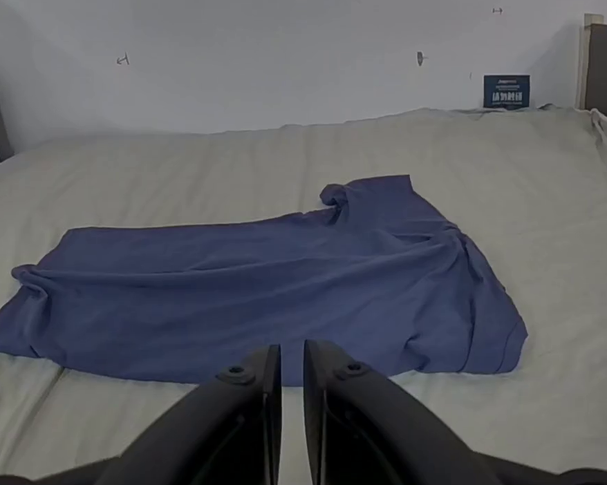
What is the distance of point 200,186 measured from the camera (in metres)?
0.781

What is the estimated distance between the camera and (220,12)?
1052mm

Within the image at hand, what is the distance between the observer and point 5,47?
109.5 cm

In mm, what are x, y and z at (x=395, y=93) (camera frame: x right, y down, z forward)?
(296, -468, 1168)

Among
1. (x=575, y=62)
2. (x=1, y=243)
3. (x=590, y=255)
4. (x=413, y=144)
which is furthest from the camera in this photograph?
(x=575, y=62)

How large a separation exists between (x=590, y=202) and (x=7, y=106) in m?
1.875

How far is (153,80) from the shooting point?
1.170 m

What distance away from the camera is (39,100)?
1211mm

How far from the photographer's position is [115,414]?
33.9 centimetres

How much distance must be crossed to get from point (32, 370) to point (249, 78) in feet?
3.431

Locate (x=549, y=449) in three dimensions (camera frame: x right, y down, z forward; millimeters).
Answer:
(207, 187, 270)

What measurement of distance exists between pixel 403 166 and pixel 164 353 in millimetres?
588

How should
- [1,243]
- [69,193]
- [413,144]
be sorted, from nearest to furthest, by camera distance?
1. [1,243]
2. [69,193]
3. [413,144]

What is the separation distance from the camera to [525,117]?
3.252ft

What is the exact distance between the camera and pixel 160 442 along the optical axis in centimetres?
6.6

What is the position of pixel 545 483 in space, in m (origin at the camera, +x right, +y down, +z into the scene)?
(0.043, 0.046, 0.056)

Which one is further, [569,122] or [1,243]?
[569,122]

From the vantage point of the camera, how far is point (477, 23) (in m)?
1.031

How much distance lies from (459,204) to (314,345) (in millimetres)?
588

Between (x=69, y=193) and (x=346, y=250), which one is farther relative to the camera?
(x=69, y=193)

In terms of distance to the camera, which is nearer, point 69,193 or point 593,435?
point 593,435

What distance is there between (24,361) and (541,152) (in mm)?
997

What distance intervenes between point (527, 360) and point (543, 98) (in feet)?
3.802
